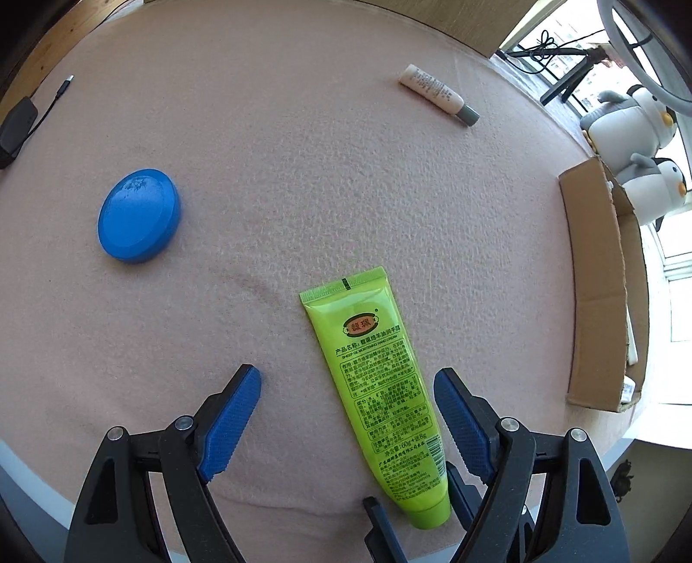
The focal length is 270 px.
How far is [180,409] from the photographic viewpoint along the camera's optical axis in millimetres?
106

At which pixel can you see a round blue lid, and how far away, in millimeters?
[138, 215], 98 millimeters

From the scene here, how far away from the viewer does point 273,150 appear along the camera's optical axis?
0.438 ft

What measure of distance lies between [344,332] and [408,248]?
0.203 feet

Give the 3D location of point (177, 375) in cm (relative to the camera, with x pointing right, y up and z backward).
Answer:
(-8.5, -4.0, -10.8)

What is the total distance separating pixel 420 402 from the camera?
12.2cm

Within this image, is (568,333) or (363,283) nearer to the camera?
(363,283)

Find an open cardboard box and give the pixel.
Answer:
(601, 282)

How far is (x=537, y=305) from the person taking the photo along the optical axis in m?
0.176

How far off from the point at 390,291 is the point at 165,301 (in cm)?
11.4

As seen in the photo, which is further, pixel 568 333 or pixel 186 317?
pixel 568 333

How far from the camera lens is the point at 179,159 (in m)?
0.118

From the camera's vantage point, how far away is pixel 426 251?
0.495 feet

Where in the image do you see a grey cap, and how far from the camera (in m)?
[468,115], 0.172 m

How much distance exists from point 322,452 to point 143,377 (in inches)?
4.04

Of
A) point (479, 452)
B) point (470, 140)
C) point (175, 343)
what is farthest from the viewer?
point (470, 140)

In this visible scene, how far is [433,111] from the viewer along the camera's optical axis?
172 millimetres

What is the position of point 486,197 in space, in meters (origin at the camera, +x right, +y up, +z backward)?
(0.105, 0.073, -0.172)

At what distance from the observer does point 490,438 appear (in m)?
0.064

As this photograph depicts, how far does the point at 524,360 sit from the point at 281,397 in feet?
0.570
